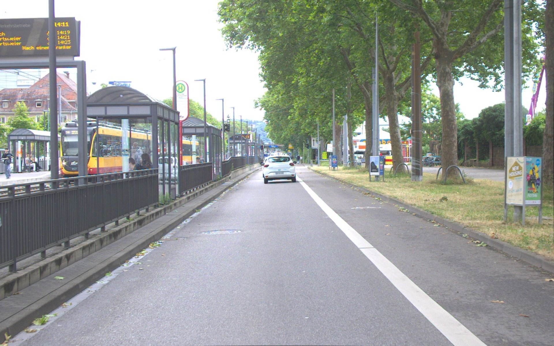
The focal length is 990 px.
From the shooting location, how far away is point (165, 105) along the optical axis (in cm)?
2434

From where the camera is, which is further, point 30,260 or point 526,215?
point 526,215

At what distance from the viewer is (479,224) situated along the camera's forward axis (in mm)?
17384

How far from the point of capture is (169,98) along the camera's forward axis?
2815 cm

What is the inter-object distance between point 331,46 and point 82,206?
43.5 metres

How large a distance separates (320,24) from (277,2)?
13.3 metres

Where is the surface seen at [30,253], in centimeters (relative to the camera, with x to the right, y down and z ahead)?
(-278, 95, 1125)

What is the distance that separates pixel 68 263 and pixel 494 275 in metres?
5.28

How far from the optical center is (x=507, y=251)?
14340 mm

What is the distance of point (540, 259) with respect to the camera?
42.3ft

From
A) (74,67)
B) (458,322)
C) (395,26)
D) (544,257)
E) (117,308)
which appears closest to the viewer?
(458,322)

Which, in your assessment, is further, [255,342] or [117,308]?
[117,308]

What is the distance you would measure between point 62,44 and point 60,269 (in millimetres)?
3465

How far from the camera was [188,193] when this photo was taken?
29.8m

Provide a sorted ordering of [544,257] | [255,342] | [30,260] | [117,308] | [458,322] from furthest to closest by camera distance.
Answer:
[544,257], [30,260], [117,308], [458,322], [255,342]

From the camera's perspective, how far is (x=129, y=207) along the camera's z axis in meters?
18.4

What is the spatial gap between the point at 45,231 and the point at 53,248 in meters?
0.37

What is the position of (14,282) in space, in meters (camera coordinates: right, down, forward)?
(-2.65, 1.14, 10.03)

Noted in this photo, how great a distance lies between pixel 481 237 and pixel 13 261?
8533mm

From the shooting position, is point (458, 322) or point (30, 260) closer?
point (458, 322)

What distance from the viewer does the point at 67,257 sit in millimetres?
12469

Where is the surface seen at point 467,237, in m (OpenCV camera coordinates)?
(3.22, 1.13, 16.51)

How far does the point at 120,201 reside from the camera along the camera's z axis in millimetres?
17457
